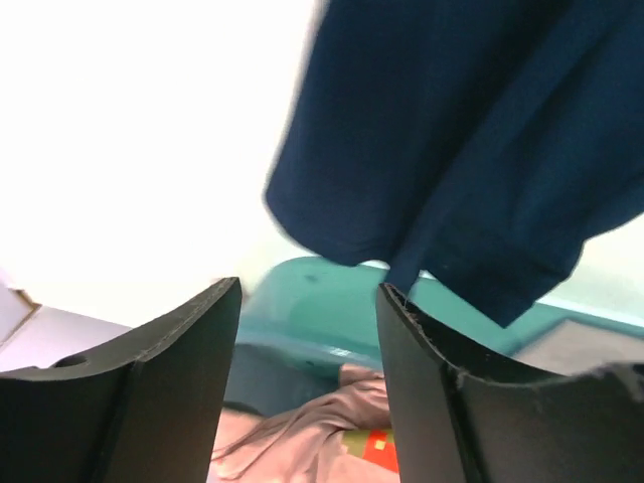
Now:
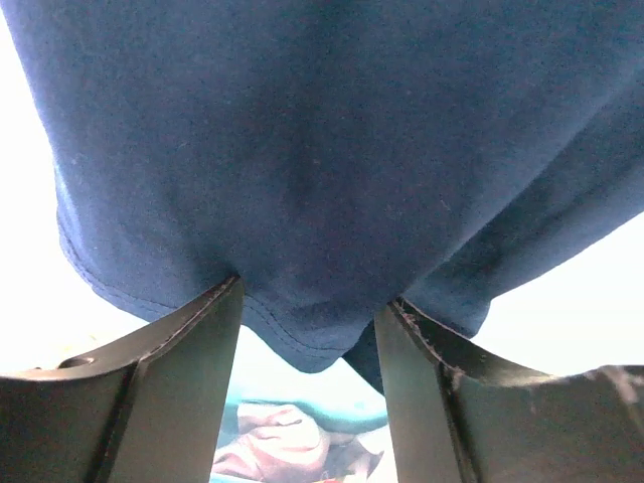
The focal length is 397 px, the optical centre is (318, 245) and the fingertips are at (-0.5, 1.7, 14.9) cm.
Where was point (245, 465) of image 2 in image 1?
[347, 409]
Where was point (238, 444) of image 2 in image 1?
[343, 392]
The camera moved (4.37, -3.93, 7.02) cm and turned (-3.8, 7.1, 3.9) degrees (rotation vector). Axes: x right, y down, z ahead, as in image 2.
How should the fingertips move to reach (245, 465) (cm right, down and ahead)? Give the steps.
Same point in image 1: (347, 409)
Lens distortion: small
Corrected for the turn = (347, 409) rotated by (3.8, -7.1, -3.9) degrees = (308, 378)
Disparity in y = 378 - 465 = -87 px
Pixels from centre = 378 - 245 = 133 px
Depth = (focal length * move down - pixels from centre * move ahead) / disparity = (397 * (-3.93) - 133 * 7.02) / (-87) = (-1560.21 - 933.66) / (-87) = -2493.87 / (-87) = 28.7 cm
Right of the camera ~ -5.4 cm
Down from the camera ~ 16.2 cm
Offset = (right, down, depth) - fingertips = (-5.4, 16.2, 28.7) - (-0.5, 1.7, 14.9) = (-4.9, 14.5, 13.8) cm
If I closed now, would that point be between the fingertips? no
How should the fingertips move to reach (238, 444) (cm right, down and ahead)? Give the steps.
Same point in image 1: (343, 392)
Lens distortion: small
Corrected for the turn = (343, 392) rotated by (3.8, -7.1, -3.9) degrees = (303, 362)
Disparity in y = 362 - 444 = -82 px
Pixels from centre = 362 - 245 = 117 px
Depth = (focal length * move down - pixels from centre * move ahead) / disparity = (397 * (-3.93) - 117 * 7.02) / (-82) = (-1560.21 - 821.34) / (-82) = -2381.55 / (-82) = 29.0 cm
Right of the camera ~ -5.9 cm
Down from the camera ~ 14.7 cm
Offset = (right, down, depth) - fingertips = (-5.9, 14.7, 29.0) - (-0.5, 1.7, 14.9) = (-5.4, 13.0, 14.1) cm
If I closed now, would that point be between the fingertips? no
